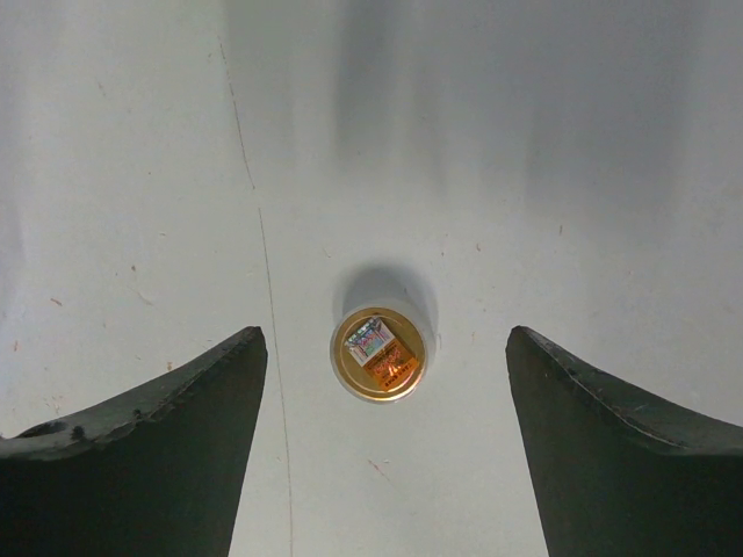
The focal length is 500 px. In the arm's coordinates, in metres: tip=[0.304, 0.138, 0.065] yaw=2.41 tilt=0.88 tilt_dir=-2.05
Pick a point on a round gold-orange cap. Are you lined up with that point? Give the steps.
Round gold-orange cap: pixel (380, 354)
Where the gripper would land, going straight down: (424, 318)
Offset right in the picture: about -0.014 m
Offset up in the picture: about -0.013 m
Picture right, in the arm's axes = (cos(yaw), sin(yaw)) = (cos(2.41), sin(2.41)) = (-0.744, 0.668)
Picture up, in the arm's axes = (-sin(yaw), cos(yaw)) = (-0.668, -0.744)
Move = offset right * picture right + offset up * picture up = -0.014 * (-0.744, 0.668) + (-0.013) * (-0.668, -0.744) = (0.019, 0.000) m
Target = tip + move = (0.304, 0.138) + (0.019, 0.000) = (0.323, 0.138) m
Distance to move = sqrt(0.019^2 + 0.000^2) = 0.019 m
Lined up (within 0.02 m)? 0.019 < 0.02, so yes
